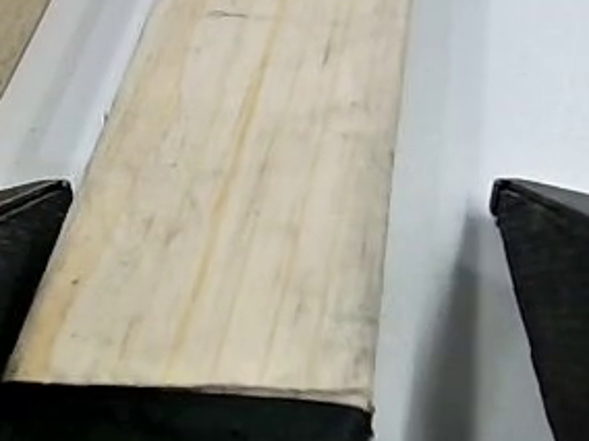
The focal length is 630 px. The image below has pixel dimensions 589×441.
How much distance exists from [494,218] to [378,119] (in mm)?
30

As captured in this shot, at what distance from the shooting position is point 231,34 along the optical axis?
9.3 centimetres

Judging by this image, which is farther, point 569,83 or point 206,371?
point 569,83

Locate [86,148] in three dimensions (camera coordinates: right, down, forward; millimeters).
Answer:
(-37, -13, 109)

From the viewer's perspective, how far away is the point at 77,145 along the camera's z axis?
110 millimetres

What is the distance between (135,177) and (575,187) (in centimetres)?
7.2

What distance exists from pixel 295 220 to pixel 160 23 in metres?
0.040

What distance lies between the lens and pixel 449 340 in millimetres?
97

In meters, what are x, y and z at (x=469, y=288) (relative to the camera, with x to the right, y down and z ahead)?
(0.027, 0.011, 0.100)

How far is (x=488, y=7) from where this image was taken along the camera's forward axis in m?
0.120

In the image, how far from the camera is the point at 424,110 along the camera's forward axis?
112 mm

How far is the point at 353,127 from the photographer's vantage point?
0.087 metres

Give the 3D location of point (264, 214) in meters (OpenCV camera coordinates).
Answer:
(-0.004, -0.001, 0.080)

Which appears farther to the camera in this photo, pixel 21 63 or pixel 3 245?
pixel 21 63

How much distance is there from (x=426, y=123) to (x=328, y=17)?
0.092ft

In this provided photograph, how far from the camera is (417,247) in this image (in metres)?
0.103

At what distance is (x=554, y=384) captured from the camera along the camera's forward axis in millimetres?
80

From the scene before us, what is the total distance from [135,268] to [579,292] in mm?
52

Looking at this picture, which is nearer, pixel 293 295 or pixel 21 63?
pixel 293 295

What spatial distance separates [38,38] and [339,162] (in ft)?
0.230

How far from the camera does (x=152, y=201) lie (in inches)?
3.11
